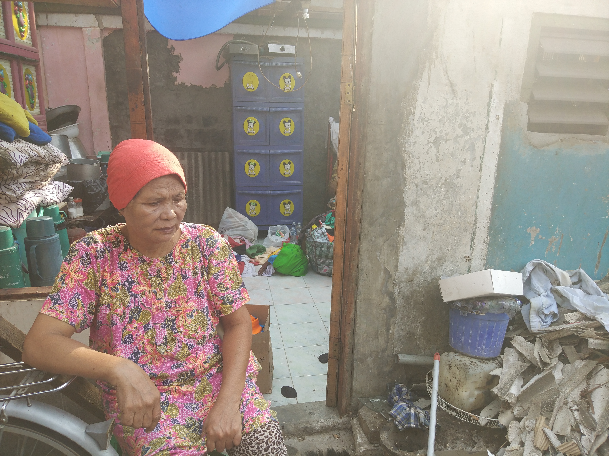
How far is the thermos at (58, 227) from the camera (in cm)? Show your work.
Opposite edges: (44, 207), (66, 255)
Actual span across the line of sight ≈ 29.6 cm
Span in pixels = √((66 - 44)² + (255 - 207)²) = 53 px
Focal length ≈ 400 px
Depth = focal length × actual span / span in pixels = 400 × 29.6 / 53 = 223.4 cm
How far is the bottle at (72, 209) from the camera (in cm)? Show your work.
Opposite edges: (70, 196), (72, 218)
Actual span across the line of sight ≈ 15.4 cm
Span in pixels = √((72 - 70)² + (218 - 196)²) = 22 px
Depth = focal length × actual span / span in pixels = 400 × 15.4 / 22 = 280.0 cm
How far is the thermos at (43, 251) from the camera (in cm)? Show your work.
Opposite edges: (38, 216), (48, 285)
Actual span across the line of sight ≈ 34.1 cm
Span in pixels = √((48 - 38)² + (285 - 216)²) = 70 px
Depth = focal length × actual span / span in pixels = 400 × 34.1 / 70 = 194.9 cm
